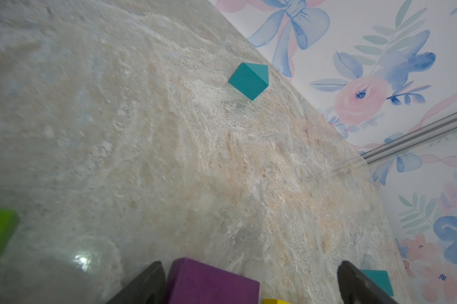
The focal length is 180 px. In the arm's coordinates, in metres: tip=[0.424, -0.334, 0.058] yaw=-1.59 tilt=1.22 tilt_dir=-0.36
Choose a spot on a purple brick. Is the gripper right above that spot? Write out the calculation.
Purple brick: pixel (213, 296)
Where the gripper would land: (221, 273)
Offset right in the picture ≈ -0.003 m
Offset up in the picture ≈ -0.012 m
Picture right, in the arm's axes = (cos(yaw), sin(yaw)) = (cos(-1.59), sin(-1.59)) = (-0.019, -1.000)
Picture up, in the arm's axes = (-sin(yaw), cos(yaw)) = (1.000, -0.019)
Move = offset right × picture right + offset up × picture up = -0.003 × (-0.019, -1.000) + (-0.012) × (1.000, -0.019) = (-0.012, 0.003) m
Target = tip + move = (0.424, -0.334) + (-0.012, 0.003) = (0.412, -0.331) m
Length of the move = √((-0.012)² + 0.003²) = 0.012 m
Lined up (within 0.02 m)? 0.012 < 0.02, so yes
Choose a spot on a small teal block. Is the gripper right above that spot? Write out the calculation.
Small teal block: pixel (249, 78)
Where the gripper would land: (221, 273)
Offset right in the picture ≈ 0.007 m
Offset up in the picture ≈ 0.188 m
Picture right, in the arm's axes = (cos(yaw), sin(yaw)) = (cos(-1.59), sin(-1.59)) = (-0.019, -1.000)
Picture up, in the arm's axes = (-sin(yaw), cos(yaw)) = (1.000, -0.019)
Move = offset right × picture right + offset up × picture up = 0.007 × (-0.019, -1.000) + 0.188 × (1.000, -0.019) = (0.188, -0.011) m
Target = tip + move = (0.424, -0.334) + (0.188, -0.011) = (0.612, -0.345) m
Length of the move = √(0.188² + (-0.011)²) = 0.188 m
Lined up (within 0.02 m)? 0.188 ≥ 0.02, so no
